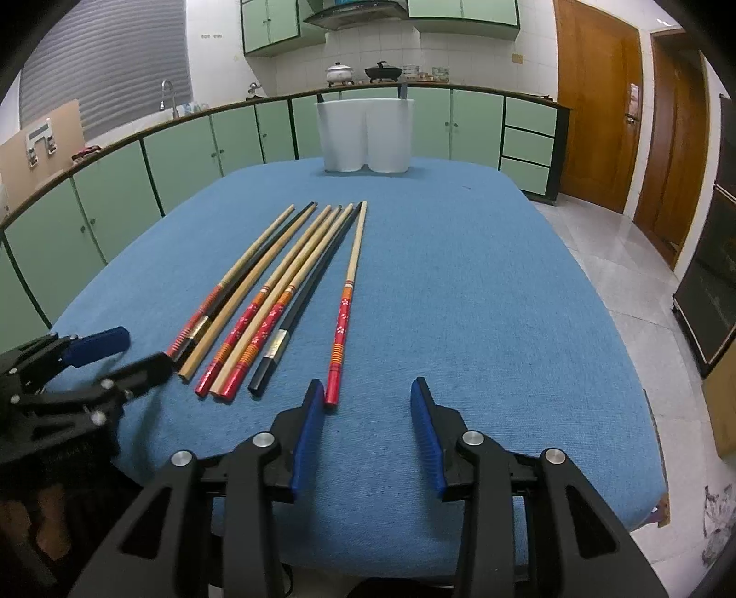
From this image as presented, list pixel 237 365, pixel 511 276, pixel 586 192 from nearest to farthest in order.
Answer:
1. pixel 237 365
2. pixel 511 276
3. pixel 586 192

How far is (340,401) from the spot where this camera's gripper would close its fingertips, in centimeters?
1.5

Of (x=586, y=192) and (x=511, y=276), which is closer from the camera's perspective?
(x=511, y=276)

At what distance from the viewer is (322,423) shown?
118 mm

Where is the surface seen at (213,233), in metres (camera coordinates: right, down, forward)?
(-0.180, -0.093, 0.284)

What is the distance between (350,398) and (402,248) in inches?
5.52

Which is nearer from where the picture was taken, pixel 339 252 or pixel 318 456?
pixel 318 456

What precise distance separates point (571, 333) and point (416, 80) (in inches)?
87.40

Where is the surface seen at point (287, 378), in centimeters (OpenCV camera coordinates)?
(-4.2, 3.4, 14.0)

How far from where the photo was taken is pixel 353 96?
1663mm

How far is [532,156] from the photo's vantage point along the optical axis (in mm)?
1504

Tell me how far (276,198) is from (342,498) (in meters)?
0.360

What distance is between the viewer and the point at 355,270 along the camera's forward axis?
20.3cm

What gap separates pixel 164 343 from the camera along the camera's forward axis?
0.524 ft

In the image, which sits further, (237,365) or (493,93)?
(493,93)

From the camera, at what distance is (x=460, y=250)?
22.4 cm

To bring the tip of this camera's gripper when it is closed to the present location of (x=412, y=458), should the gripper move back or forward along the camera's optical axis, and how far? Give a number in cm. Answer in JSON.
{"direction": "back", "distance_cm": 2.2}

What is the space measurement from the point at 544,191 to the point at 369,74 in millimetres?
1638

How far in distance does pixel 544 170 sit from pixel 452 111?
0.765 m

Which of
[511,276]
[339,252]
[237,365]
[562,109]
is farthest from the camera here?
[562,109]

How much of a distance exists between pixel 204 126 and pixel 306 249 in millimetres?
1728

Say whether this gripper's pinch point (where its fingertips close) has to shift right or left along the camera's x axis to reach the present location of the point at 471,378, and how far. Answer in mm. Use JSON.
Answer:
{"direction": "right", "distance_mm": 51}

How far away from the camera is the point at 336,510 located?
91 mm

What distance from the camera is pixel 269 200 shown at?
34.3cm

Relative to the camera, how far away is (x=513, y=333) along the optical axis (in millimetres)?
155

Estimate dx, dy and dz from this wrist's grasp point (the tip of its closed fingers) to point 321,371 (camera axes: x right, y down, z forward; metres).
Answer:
(-0.025, -0.006, 0.014)

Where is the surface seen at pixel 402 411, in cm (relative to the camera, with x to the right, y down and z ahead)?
(1.6, 4.5, 12.4)
